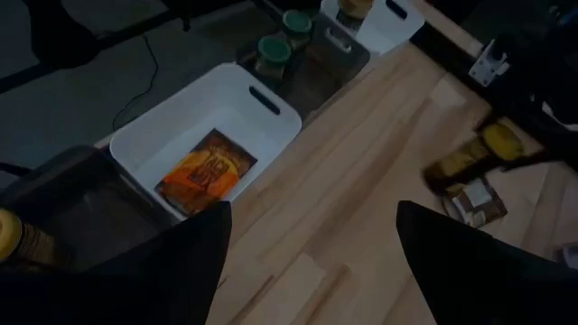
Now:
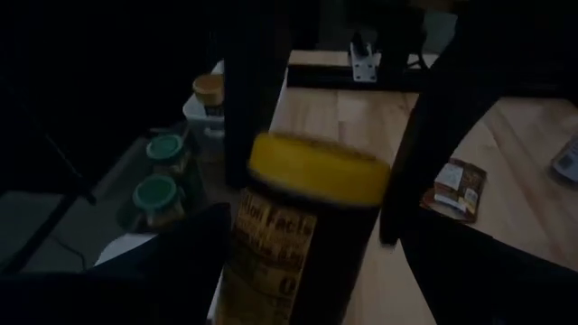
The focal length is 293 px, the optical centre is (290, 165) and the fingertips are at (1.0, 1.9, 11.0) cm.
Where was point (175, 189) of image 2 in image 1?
[288, 56]
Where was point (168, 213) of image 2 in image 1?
[272, 70]
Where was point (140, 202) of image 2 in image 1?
[262, 49]
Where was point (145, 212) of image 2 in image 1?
[258, 58]
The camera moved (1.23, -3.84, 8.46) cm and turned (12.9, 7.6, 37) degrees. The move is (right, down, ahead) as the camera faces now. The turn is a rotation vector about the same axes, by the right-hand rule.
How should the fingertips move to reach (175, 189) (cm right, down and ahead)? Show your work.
Same point in image 1: (288, 56)
Lens distortion: small
With the camera's turn undone = (288, 56) rotated by (-12.9, -7.6, -37) degrees = (209, 155)
Shift in x = 209 - 175 = 34 px
Pixels from centre = 209 - 290 = -81 px
Depth = (focal length * move right - pixels from centre * move ahead) / shift = (293 * 1.23 - (-81) * 8.46) / 34 = (360.39 - (-685.26)) / 34 = 1045.65 / 34 = 30.8 cm
Right of the camera = (x - centre x) * depth / focal length = (175 - 290) * 30.8 / 293 = -12.1 cm
Down from the camera = (y - centre y) * depth / focal length = (189 - 165) * 30.8 / 293 = 2.5 cm
From the fingertips = (right, down, depth) - fingertips = (-12.1, 2.5, 30.8) - (1.0, 1.9, 11.0) = (-13.1, 0.6, 19.8) cm
Between the fingers? no
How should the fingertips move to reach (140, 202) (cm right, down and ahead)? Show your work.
Same point in image 1: (262, 49)
Lens distortion: small
With the camera's turn undone = (262, 49) rotated by (-12.9, -7.6, -37) degrees = (183, 164)
Shift in x = 183 - 140 = 43 px
Pixels from centre = 183 - 290 = -107 px
Depth = (focal length * move right - pixels from centre * move ahead) / shift = (293 * 1.23 - (-107) * 8.46) / 43 = (360.39 - (-905.22)) / 43 = 1265.61 / 43 = 29.4 cm
Right of the camera ~ -15.3 cm
Down from the camera ~ 3.7 cm
From the fingertips = (right, down, depth) - fingertips = (-15.3, 3.7, 29.4) - (1.0, 1.9, 11.0) = (-16.3, 1.8, 18.4) cm
Between the fingers? no
